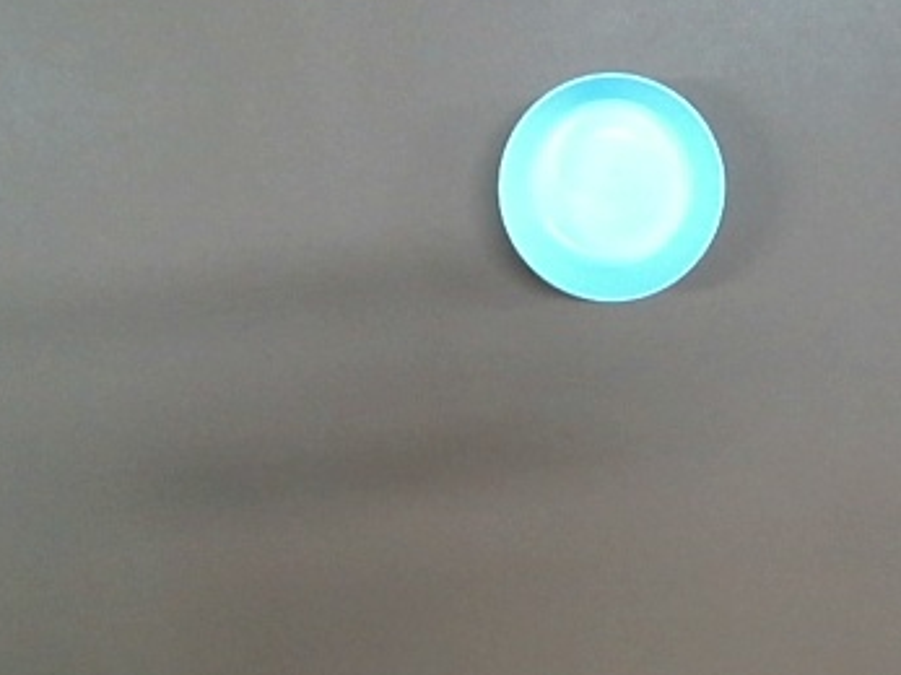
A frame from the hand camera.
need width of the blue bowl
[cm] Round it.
12

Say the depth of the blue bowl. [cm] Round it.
57

